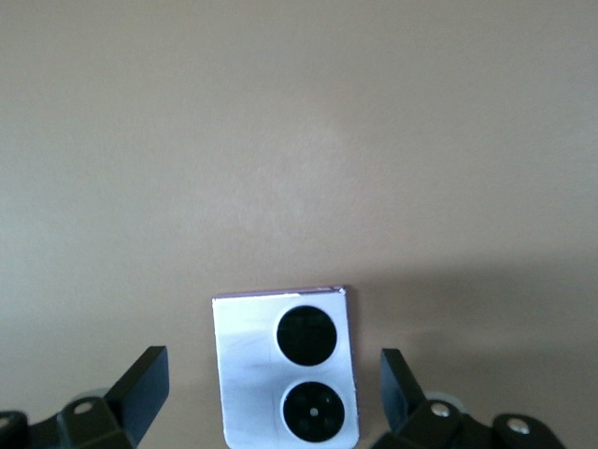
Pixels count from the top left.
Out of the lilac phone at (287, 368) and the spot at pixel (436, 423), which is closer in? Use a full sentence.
Depth-wise, of the lilac phone at (287, 368) and the spot at pixel (436, 423), the nearer is the spot at pixel (436, 423).

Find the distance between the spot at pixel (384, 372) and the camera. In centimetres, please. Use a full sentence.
Measured from the camera, the spot at pixel (384, 372) is 14.1 centimeters away.

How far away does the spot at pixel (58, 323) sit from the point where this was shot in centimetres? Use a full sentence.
The z-distance from the camera to the spot at pixel (58, 323) is 23.2 centimeters.

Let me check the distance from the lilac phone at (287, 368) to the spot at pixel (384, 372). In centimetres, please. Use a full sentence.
The 3D distance between the lilac phone at (287, 368) and the spot at pixel (384, 372) comes to 6.5 centimeters.

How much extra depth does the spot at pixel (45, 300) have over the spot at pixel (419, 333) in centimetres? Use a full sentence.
Along the depth axis, the spot at pixel (45, 300) lies beyond the spot at pixel (419, 333) by 3.5 centimeters.

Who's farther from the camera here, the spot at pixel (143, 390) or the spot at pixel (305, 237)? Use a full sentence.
Of the spot at pixel (143, 390) and the spot at pixel (305, 237), the more distant from the viewpoint is the spot at pixel (305, 237).

